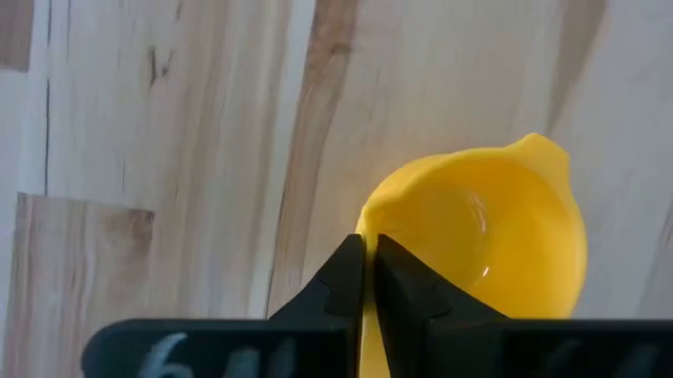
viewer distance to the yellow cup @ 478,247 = 13.3 cm
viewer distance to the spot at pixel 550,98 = 14.3 cm
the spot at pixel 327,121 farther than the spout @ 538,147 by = 2.5 cm
